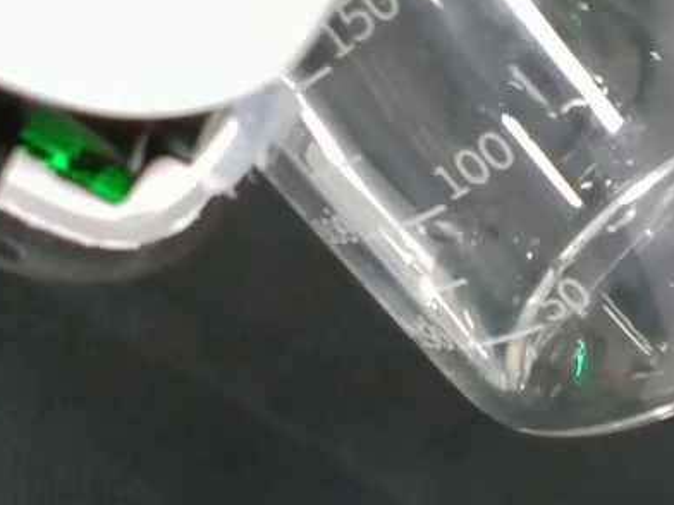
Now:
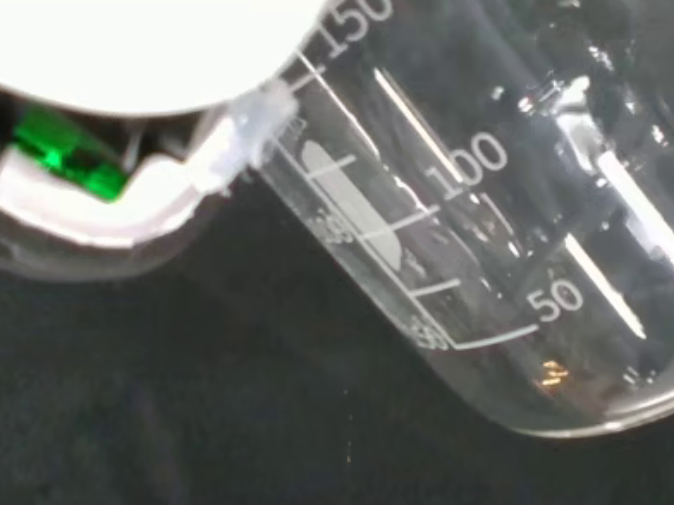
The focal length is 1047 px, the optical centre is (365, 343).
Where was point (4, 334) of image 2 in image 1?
[24, 471]
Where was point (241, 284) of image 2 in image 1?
[287, 404]
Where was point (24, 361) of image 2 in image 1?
[48, 501]
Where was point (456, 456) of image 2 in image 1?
out of view
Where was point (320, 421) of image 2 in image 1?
out of view
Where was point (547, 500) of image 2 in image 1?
out of view
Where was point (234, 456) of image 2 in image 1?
out of view
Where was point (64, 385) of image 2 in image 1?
out of view
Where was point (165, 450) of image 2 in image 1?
out of view
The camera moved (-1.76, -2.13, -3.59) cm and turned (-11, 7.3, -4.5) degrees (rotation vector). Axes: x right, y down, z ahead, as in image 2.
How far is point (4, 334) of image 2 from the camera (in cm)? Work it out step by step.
In image 1: (24, 471)
Lens distortion: small
With the camera's turn undone = (24, 471) rotated by (11, -7.3, 4.5) degrees = (-131, 237)
Shift in x = -131 - 4 = -135 px
Pixels from centre = -131 - 365 = -496 px
Depth = (focal length * move right - pixels from centre * move ahead) / shift = (1047 * (-1.76) - (-496) * (-3.59)) / (-135) = (-1842.72 - 1780.64) / (-135) = -3623.36 / (-135) = 26.8 cm
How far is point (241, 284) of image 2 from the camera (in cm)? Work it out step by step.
In image 1: (287, 404)
Lens distortion: small
With the camera's turn undone = (287, 404) rotated by (11, -7.3, 4.5) degrees = (153, 189)
Shift in y = 189 - 284 = -95 px
Pixels from centre = 189 - 343 = -154 px
Depth = (focal length * move down - pixels from centre * move ahead) / shift = (1047 * (-2.13) - (-154) * (-3.59)) / (-95) = (-2230.11 - 552.86) / (-95) = -2782.97 / (-95) = 29.3 cm
